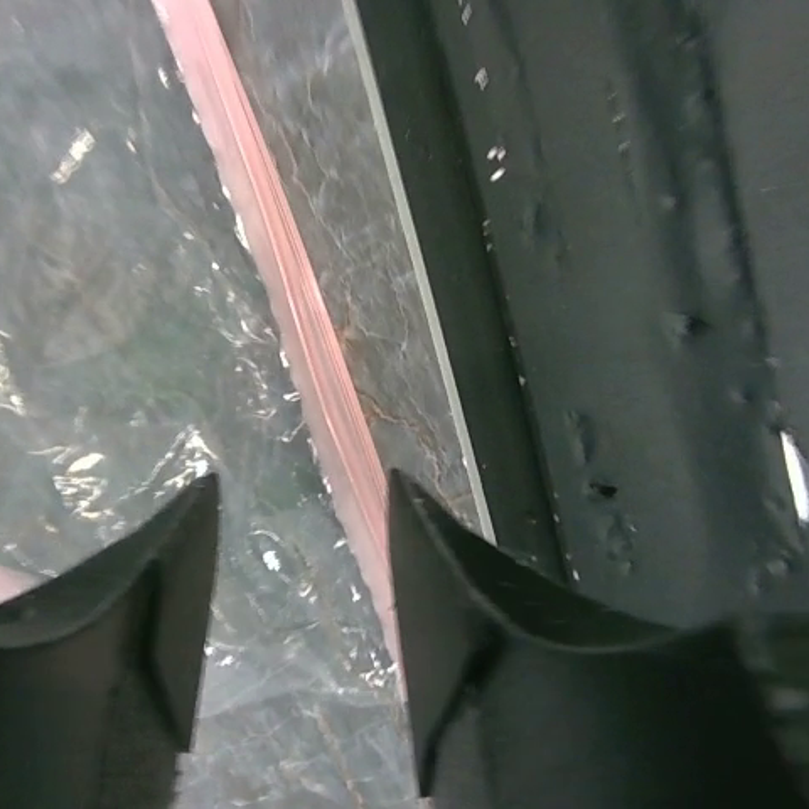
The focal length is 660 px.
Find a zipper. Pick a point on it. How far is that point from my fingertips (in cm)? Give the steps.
Where the fingertips would meet: pixel (302, 490), depth: about 14.9 cm
Zipper: pixel (283, 287), depth: about 20.6 cm
Forward = object depth - fingertip depth = 20.6 - 14.9 = 5.7 cm
Right of the fingertips: about -0.6 cm
Down from the fingertips: about -5.6 cm
Distance = sqrt(forward^2 + right^2 + down^2) = sqrt(5.7^2 + (-0.6)^2 + (-5.6)^2) = 8.0 cm
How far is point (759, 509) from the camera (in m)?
0.17
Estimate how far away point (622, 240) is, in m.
0.17
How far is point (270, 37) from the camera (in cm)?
19.2
